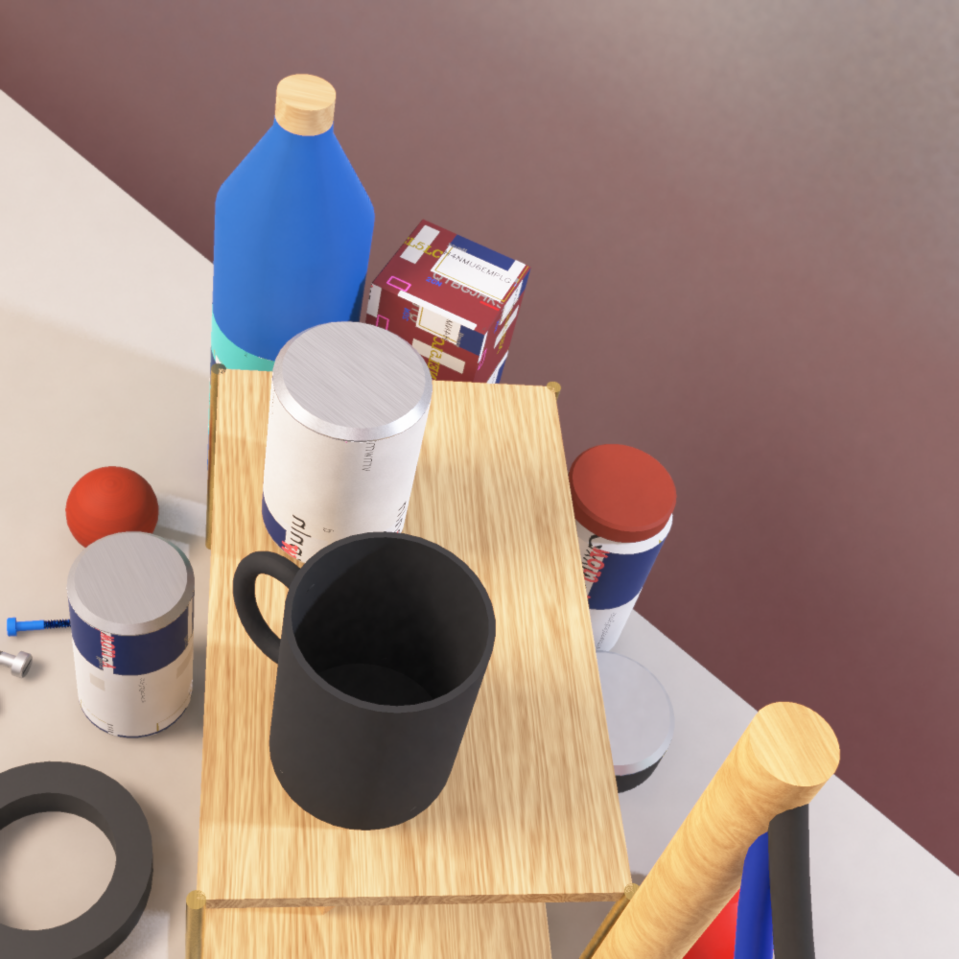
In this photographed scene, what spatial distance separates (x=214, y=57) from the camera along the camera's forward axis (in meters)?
1.438

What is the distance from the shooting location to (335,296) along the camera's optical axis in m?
0.770

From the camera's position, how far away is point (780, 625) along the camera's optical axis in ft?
4.277

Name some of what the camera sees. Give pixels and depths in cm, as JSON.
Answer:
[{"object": "can", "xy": [342, 435], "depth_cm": 61.3}, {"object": "bolt", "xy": [34, 625], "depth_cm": 83.0}]

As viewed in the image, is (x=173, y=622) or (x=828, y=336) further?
(x=828, y=336)

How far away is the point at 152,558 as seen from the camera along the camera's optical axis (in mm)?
739

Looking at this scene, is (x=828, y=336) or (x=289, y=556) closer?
(x=289, y=556)

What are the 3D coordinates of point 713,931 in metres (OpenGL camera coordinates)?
(0.123, -0.238, -0.726)

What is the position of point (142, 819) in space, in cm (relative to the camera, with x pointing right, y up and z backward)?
(-18.4, -18.5, -75.0)

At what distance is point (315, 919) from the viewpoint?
747mm

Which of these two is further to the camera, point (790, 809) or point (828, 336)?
point (828, 336)

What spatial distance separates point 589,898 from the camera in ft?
2.031

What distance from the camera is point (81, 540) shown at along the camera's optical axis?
33.44 inches

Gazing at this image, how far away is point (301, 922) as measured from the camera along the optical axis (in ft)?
2.442

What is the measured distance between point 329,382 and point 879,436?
0.614m

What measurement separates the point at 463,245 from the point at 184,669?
0.964ft

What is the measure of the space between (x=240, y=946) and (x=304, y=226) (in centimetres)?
38.3

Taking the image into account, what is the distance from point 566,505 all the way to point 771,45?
0.430 metres
